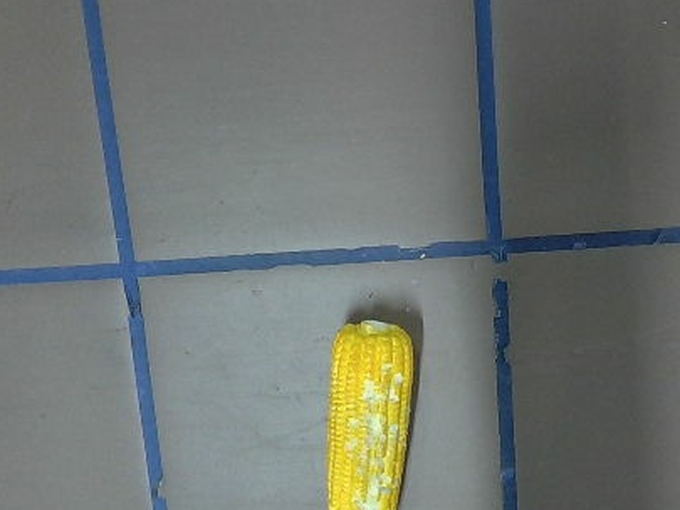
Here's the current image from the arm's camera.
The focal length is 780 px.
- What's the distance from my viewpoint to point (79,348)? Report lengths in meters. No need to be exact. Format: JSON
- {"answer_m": 0.53}
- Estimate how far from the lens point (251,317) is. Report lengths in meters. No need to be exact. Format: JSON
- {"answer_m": 0.51}
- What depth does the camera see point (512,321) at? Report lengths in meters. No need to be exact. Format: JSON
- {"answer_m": 0.49}
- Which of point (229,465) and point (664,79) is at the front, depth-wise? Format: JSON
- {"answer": "point (664,79)"}
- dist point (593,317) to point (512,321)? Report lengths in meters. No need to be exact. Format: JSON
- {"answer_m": 0.05}
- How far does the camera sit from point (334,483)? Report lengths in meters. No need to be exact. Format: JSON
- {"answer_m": 0.49}
